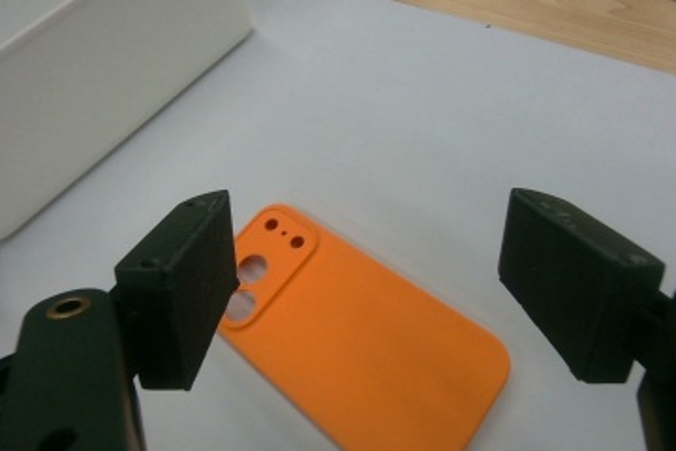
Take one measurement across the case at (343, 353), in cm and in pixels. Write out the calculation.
Real size ≈ 7.3 cm
Endpoints: (306, 412), (395, 273)
Apparent size = √((395 - 306)² + (412 - 273)²) = 165 px
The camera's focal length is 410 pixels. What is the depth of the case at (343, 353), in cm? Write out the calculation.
Depth = focal length · real size / apparent size = 410 · 7.3 / 165 = 18.1 cm
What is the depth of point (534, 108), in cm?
23.9
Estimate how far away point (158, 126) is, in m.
0.311
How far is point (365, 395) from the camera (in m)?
0.168
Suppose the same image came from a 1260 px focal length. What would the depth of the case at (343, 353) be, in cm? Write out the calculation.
Depth = focal length · real size / apparent size = 1260 · 7.3 / 165 = 55.7 cm
